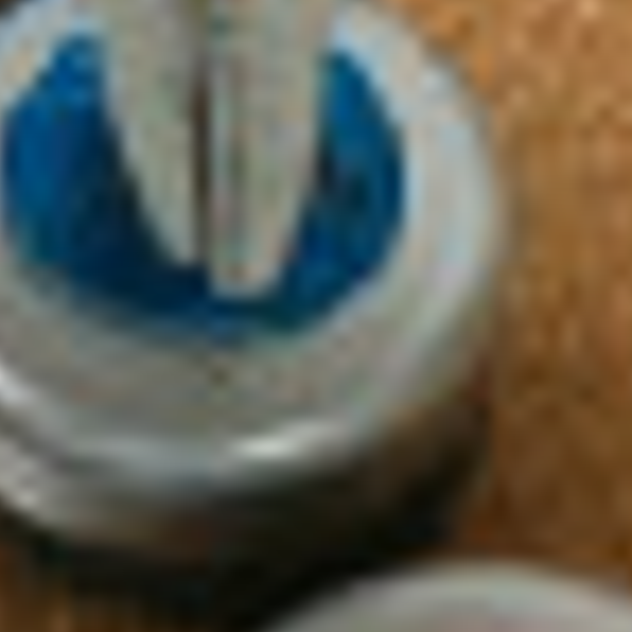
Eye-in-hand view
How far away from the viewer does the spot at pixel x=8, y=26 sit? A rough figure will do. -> 20 cm
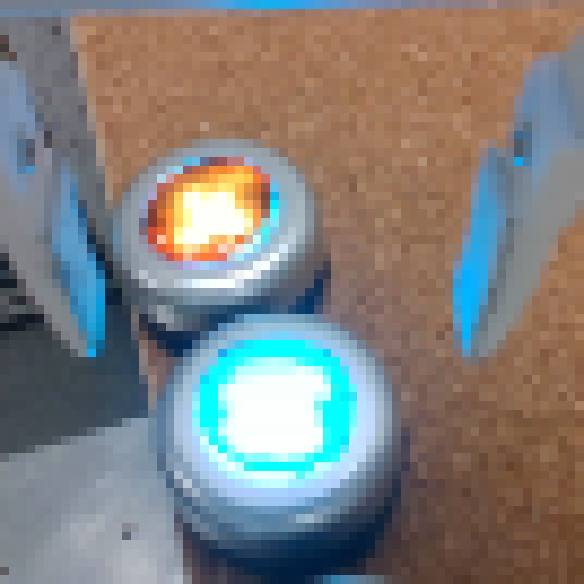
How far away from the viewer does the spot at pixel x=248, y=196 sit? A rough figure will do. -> 28 cm
